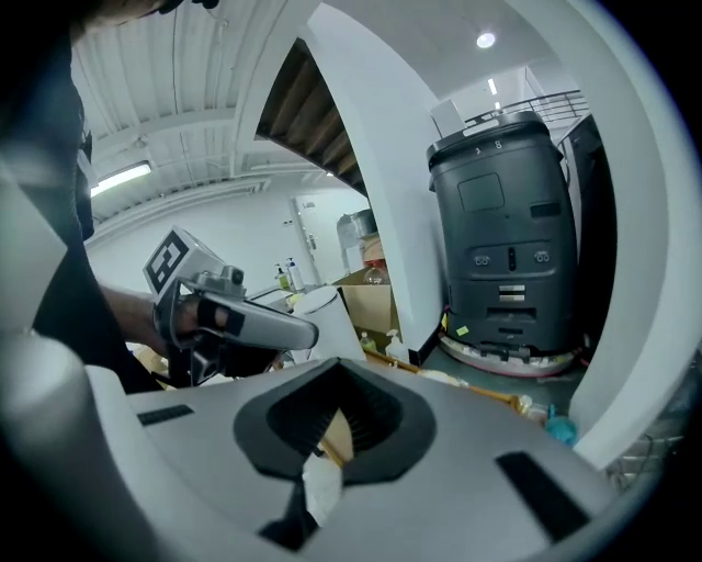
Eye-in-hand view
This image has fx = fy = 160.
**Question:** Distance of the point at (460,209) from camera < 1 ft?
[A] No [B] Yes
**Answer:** A

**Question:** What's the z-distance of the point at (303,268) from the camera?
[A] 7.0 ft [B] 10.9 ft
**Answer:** B

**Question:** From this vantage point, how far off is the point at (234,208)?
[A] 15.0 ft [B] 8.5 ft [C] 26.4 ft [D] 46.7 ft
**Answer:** B

